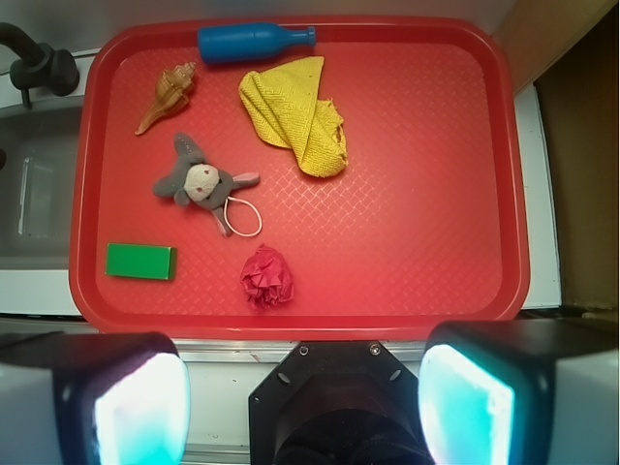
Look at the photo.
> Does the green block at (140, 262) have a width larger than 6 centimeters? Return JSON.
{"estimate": false}
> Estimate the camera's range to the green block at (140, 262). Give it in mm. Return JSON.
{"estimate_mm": 300}
